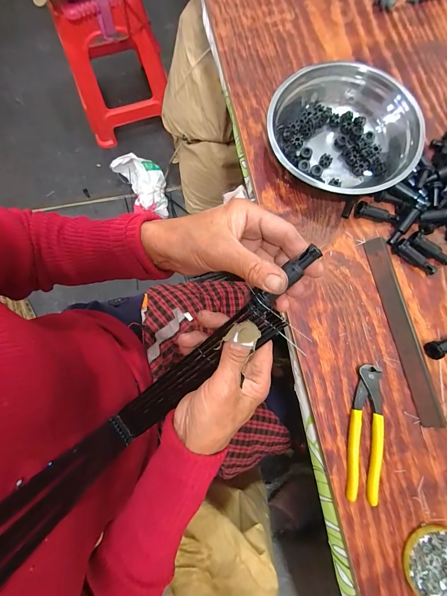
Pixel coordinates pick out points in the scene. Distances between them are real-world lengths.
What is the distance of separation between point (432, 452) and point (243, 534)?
0.40 meters

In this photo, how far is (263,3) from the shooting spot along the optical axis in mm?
534

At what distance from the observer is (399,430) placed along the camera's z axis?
0.37 m

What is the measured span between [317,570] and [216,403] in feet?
3.17

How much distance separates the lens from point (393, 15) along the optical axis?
54.7 centimetres

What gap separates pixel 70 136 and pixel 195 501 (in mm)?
1633

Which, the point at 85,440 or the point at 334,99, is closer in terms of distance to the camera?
the point at 85,440

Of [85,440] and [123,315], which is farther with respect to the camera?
[123,315]

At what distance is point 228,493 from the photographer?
0.69 meters

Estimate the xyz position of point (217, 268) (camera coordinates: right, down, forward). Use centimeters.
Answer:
(-0.5, -2.4, 23.5)

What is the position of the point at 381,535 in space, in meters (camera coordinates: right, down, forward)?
(0.194, 0.293, 0.343)

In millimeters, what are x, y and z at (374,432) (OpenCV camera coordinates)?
(197, 176, 364)

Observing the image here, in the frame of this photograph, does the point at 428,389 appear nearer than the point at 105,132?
Yes

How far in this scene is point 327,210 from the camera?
445 mm

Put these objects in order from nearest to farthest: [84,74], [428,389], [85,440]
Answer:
1. [85,440]
2. [428,389]
3. [84,74]

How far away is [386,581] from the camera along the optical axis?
0.33 metres

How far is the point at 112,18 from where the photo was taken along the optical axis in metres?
0.91

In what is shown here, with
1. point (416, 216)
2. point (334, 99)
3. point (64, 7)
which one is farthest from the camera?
point (64, 7)

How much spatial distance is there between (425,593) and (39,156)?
6.158 ft

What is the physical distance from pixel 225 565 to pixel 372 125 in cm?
85.7

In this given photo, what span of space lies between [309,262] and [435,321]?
0.31m

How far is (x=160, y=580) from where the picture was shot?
25.0 centimetres

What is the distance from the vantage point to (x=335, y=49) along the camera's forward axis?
0.51 m
